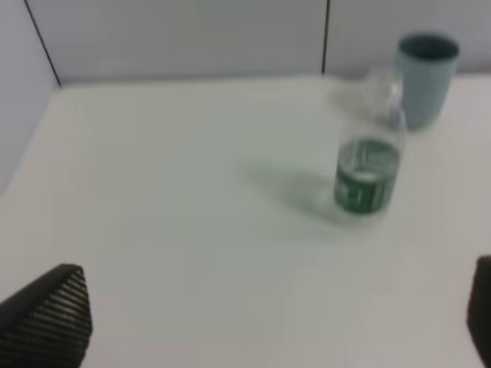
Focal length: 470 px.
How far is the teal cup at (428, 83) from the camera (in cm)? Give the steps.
True size ≈ 11.3 cm
Edges: (428, 32), (428, 124)
Size in the image = 124 - 32 = 92 px
Distance from the camera = focal length · true size / size in the image = 470 · 11.3 / 92 = 57.7 cm
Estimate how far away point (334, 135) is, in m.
0.558
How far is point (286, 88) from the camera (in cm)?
66.0
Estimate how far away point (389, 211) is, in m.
0.455
